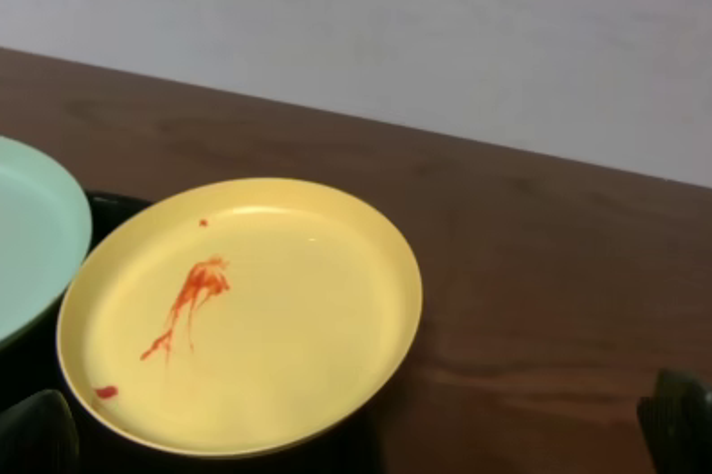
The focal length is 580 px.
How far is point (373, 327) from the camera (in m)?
0.30
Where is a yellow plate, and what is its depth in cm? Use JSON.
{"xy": [237, 324], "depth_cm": 30.9}
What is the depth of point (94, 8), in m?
0.58
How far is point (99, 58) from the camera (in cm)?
61.1
